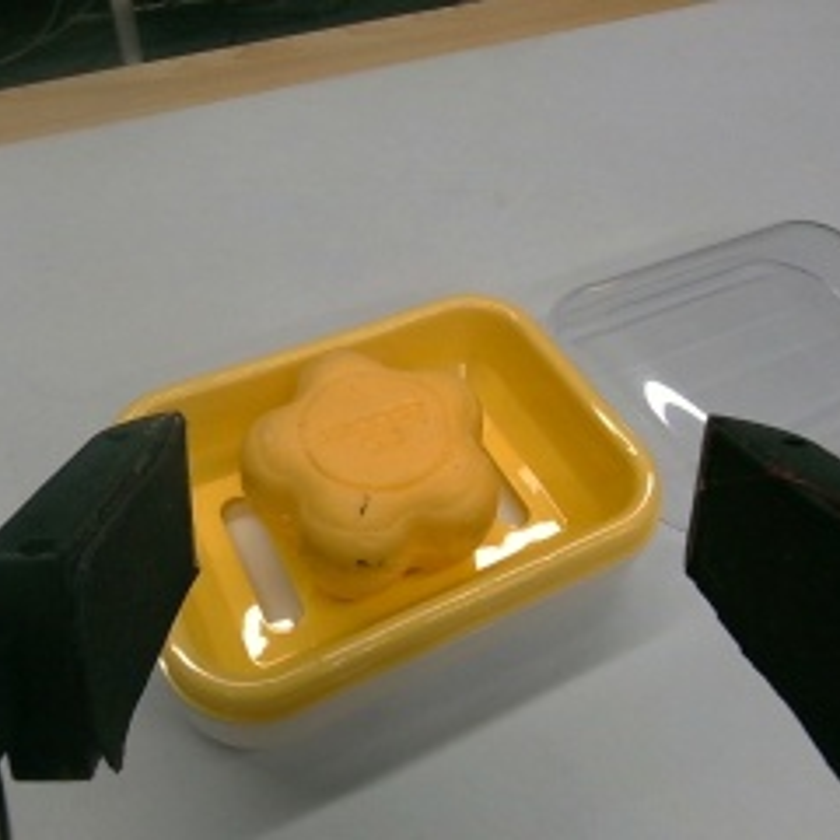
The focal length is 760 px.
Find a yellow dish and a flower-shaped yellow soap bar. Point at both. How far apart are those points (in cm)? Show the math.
Yellow dish: at (586, 470), depth: about 20.9 cm
Flower-shaped yellow soap bar: at (369, 474), depth: about 17.7 cm
Difference across the image: about 6.0 cm
Depth difference = 20.9 - 17.7 = 3.2 cm
Straight-line distance = sqrt(difference across the image^2 + depth difference^2) = sqrt(6.0^2 + 3.2^2) = 6.8 cm
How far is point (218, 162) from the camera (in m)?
0.333
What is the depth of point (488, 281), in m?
0.290
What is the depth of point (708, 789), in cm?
18.0
